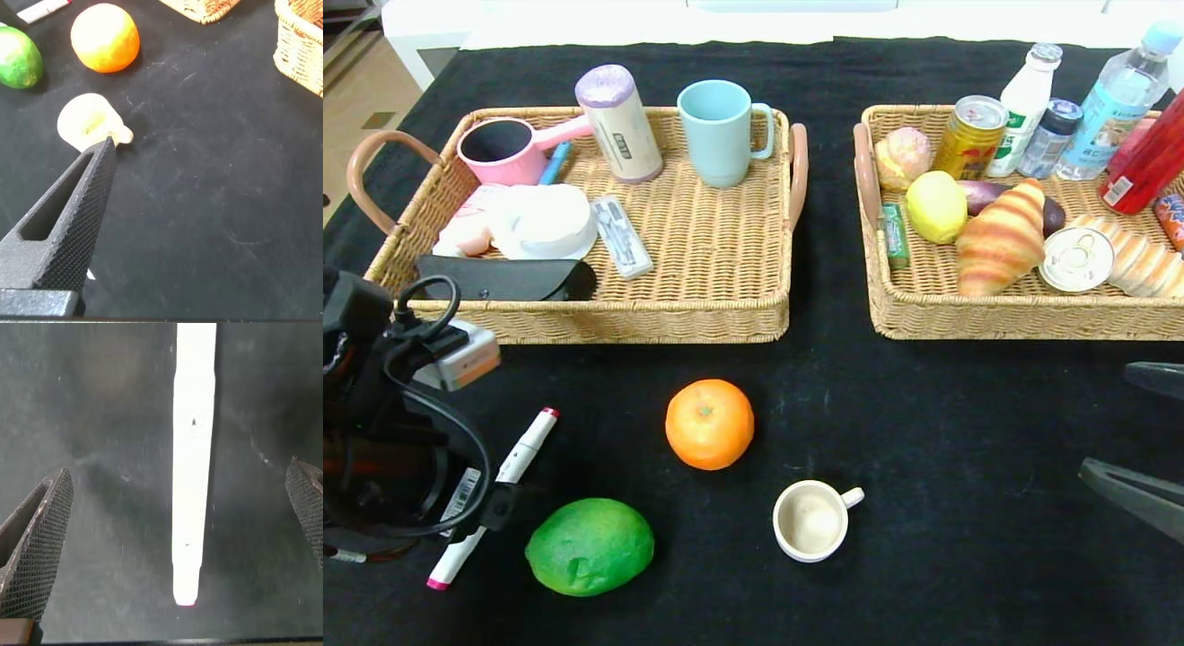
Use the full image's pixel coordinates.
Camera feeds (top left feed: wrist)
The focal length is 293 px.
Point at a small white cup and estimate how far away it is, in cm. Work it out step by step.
Pixel: (89, 121)
Endpoints: (71, 144), (114, 110)
Size in the image = √((114 - 71)² + (144 - 110)²) = 55 px
Real size ≈ 5.2 cm
Depth = focal length · real size / size in the image = 293 · 5.2 / 55 = 27.7 cm
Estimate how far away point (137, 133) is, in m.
0.306
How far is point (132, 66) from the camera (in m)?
0.342
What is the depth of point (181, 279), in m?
0.243
